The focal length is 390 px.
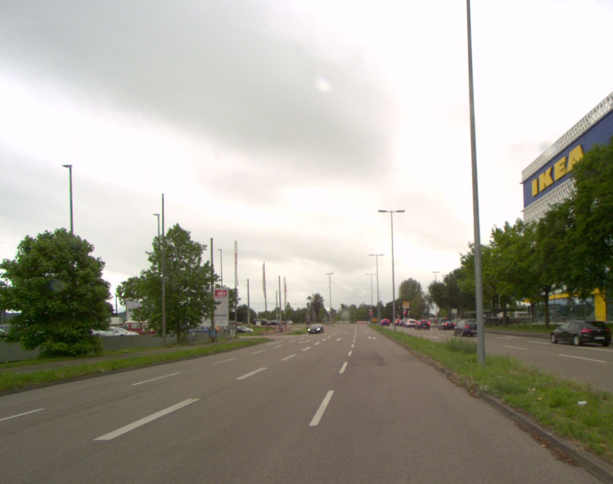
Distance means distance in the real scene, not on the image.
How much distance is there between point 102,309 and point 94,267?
217 cm

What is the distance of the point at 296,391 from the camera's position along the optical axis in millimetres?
9236

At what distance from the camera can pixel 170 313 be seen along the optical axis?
3248 centimetres

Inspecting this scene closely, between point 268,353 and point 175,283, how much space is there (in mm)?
12696

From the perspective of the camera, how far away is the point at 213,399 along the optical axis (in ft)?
29.4

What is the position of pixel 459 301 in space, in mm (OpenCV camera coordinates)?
(29127, 10974, 69595)

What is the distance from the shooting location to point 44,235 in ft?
74.4

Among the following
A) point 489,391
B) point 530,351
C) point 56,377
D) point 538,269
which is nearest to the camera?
point 489,391

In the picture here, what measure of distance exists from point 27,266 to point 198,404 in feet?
53.5

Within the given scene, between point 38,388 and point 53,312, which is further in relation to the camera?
point 53,312

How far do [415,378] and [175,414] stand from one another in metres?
5.97

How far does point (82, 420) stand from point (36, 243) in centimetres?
1802

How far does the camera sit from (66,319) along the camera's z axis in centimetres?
2113

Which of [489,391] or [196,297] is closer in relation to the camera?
[489,391]

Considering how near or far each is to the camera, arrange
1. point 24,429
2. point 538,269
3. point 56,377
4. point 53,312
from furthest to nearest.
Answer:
point 538,269 > point 53,312 > point 56,377 > point 24,429

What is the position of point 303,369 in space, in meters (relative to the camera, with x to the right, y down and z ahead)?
(-0.09, 4.65, 13.80)

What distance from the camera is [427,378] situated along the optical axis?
9.75m

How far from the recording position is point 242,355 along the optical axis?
22978mm

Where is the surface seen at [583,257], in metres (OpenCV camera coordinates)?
(24.61, 1.14, 31.47)

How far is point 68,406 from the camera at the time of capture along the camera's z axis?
30.8ft

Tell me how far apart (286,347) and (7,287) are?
15.3 metres

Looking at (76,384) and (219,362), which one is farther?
(219,362)

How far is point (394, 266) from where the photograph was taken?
123 feet
